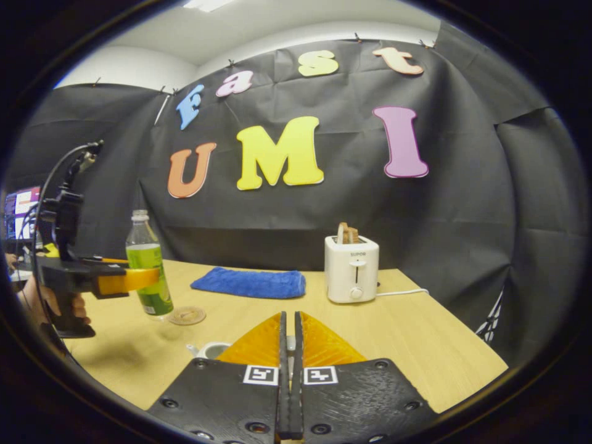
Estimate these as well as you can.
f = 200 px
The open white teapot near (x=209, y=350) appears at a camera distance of 186 millimeters.
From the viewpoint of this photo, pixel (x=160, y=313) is 220 millimeters away.
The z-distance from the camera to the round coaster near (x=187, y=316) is 349 millimeters.
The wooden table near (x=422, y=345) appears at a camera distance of 220 millimeters.
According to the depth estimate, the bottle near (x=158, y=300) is 223 millimeters from the camera.
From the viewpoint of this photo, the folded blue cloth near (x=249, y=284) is 554 millimeters away.
